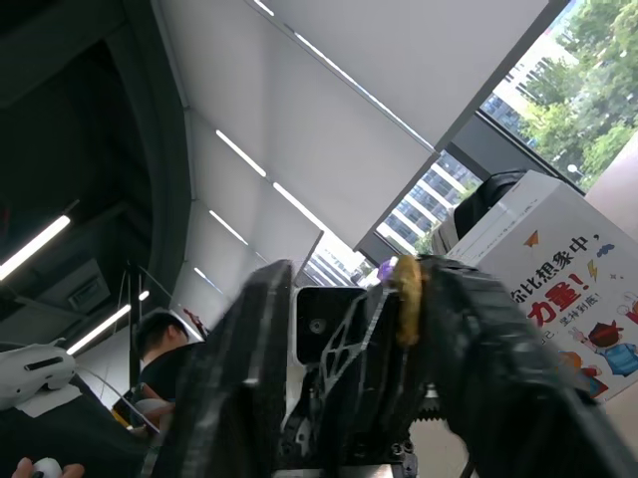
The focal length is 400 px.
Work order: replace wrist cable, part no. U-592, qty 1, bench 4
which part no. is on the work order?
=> U-592
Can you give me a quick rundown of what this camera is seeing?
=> The view is tilted, with dark gripper fingers up close and a small yellowish item between them. A white box with Chinese text and cartoon drawings is on the right, near windows with pale blinds that look out on trees and buildings. On the left there's a dark ceiling with strip lights, a dark-haired person and someone's hand on a white device.
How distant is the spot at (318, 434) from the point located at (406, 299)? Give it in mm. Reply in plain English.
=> Estimated: 47 mm.
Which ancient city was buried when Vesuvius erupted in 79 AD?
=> Pompeii was buried by the eruption, along with nearby Herculaneum.
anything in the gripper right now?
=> A small yellowish-brown object
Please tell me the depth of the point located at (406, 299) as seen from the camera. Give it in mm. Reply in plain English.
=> Approximately 87 mm.
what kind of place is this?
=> It's an indoor workspace that looks like an office or lab.
